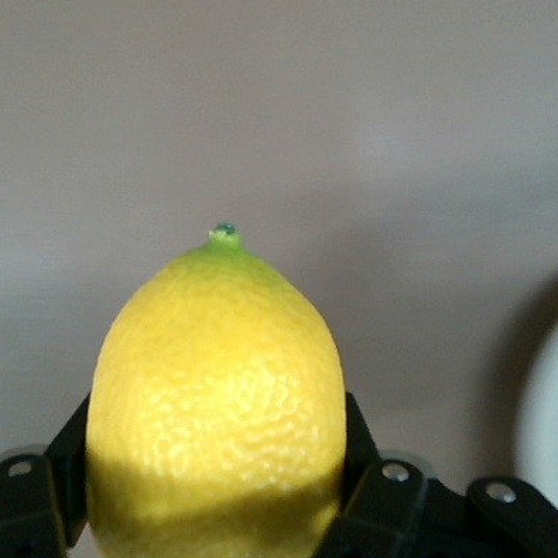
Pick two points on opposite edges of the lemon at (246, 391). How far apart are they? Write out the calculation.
Actual size ≈ 6.2 cm
Opposite edges: (92, 391), (343, 391)
Apparent size = 343 − 92 = 251 px
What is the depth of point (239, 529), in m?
0.114
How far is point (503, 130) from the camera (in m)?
0.273
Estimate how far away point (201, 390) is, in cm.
11.8
